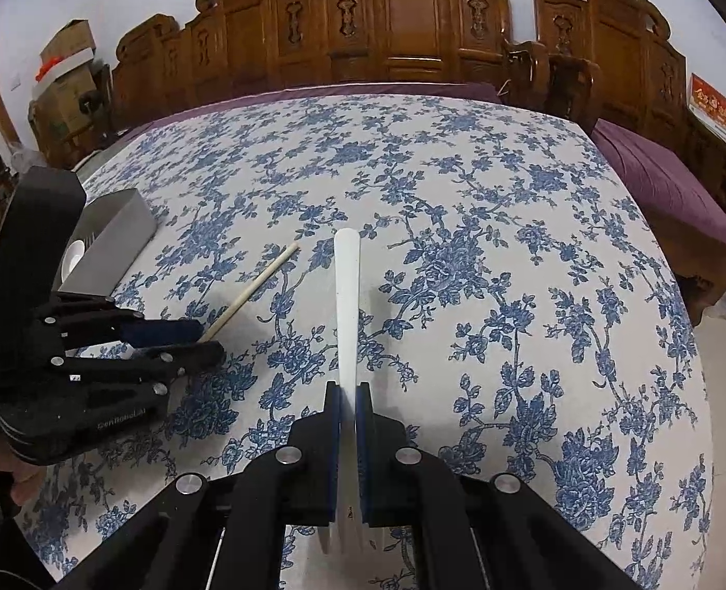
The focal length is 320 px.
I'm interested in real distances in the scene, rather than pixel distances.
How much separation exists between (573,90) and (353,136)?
0.612 meters

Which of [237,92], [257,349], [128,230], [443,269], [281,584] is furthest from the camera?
[237,92]

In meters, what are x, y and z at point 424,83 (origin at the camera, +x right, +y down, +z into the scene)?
(0.229, -0.770, 0.961)

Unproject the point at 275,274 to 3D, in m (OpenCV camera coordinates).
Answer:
(-0.068, -0.016, 0.242)

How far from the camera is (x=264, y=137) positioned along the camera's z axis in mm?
441

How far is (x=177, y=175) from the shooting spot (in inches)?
15.98

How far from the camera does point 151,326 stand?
16.4 cm

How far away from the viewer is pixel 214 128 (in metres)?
0.533

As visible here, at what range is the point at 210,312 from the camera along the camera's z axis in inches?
8.78

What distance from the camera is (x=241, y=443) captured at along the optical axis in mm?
159

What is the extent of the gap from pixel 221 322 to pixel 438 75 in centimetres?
116.7

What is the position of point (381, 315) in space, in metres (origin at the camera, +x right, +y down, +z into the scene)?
(0.012, 0.013, 0.208)

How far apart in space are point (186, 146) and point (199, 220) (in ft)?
1.021

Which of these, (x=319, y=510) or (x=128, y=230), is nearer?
(x=319, y=510)

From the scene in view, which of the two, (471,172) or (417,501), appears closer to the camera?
(417,501)

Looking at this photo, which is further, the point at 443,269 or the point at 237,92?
the point at 237,92

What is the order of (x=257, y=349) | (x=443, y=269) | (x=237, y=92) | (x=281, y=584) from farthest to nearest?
1. (x=237, y=92)
2. (x=443, y=269)
3. (x=257, y=349)
4. (x=281, y=584)

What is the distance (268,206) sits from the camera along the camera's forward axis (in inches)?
11.98

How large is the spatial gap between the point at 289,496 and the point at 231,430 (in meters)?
0.120

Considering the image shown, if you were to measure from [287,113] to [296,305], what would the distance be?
1.499 ft

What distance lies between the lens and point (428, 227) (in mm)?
261

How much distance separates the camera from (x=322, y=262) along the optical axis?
24.4 centimetres

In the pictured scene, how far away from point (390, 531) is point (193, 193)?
41.0 centimetres
